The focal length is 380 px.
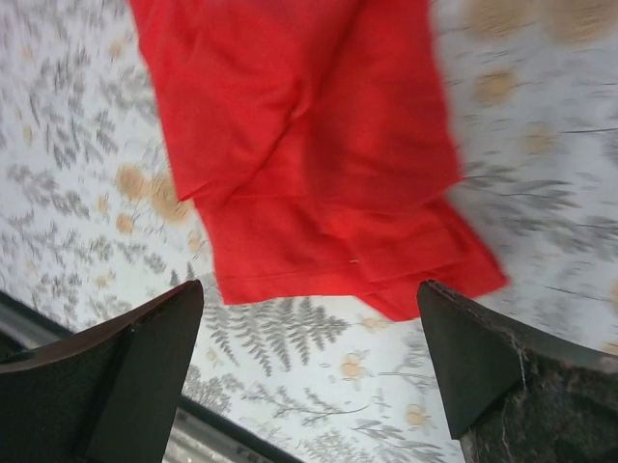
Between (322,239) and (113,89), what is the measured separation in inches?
8.16

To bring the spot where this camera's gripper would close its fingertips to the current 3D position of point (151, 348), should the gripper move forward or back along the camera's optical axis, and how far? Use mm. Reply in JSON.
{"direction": "back", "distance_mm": 48}

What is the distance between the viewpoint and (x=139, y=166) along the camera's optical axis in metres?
0.305

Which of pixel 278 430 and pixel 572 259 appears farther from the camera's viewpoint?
pixel 278 430

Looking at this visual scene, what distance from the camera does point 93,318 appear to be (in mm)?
372

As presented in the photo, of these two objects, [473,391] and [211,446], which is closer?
[473,391]

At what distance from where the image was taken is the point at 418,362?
0.869 feet

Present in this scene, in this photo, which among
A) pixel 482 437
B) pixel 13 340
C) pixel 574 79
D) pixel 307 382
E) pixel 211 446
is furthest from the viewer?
pixel 13 340

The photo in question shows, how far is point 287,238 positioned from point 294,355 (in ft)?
0.339

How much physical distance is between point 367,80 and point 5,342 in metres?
0.489

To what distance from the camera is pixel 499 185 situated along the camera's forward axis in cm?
22.0

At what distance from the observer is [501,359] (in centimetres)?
8.3

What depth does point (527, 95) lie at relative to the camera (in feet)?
0.671

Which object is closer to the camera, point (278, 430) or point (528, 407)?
point (528, 407)

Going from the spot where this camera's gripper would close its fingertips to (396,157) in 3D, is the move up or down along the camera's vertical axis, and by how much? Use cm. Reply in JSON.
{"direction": "up", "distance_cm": 6.2}

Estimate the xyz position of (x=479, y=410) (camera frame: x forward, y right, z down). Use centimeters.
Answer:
(9.5, 4.2, 4.4)

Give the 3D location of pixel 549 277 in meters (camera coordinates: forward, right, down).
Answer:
(0.223, 0.141, 0.025)

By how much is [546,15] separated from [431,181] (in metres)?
0.102

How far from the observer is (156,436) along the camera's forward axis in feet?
0.343

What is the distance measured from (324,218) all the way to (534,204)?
12.3 centimetres

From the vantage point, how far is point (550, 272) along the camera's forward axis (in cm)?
22.2

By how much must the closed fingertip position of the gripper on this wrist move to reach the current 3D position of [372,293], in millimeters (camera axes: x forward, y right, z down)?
(95, 39, 19)

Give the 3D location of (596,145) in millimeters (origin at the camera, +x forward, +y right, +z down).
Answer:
(200, 152, -49)

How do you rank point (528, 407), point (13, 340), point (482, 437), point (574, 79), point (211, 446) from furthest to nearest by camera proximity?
1. point (13, 340)
2. point (211, 446)
3. point (574, 79)
4. point (482, 437)
5. point (528, 407)

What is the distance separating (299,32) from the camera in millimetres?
191

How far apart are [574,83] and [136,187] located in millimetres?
308

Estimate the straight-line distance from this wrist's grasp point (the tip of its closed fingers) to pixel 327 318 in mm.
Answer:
139
